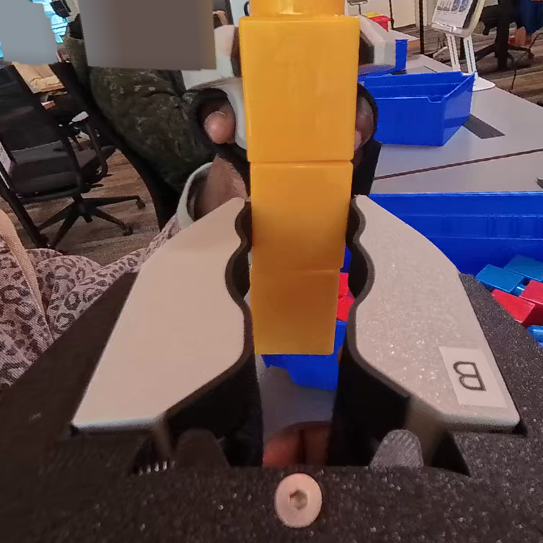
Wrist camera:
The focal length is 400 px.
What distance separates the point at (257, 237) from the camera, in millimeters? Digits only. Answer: 126
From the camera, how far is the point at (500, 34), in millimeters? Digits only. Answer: 3490
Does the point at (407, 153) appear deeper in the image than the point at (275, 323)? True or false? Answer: True.
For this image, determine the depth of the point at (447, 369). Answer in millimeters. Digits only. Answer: 71
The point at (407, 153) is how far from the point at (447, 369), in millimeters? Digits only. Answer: 779
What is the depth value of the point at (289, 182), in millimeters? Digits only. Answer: 115
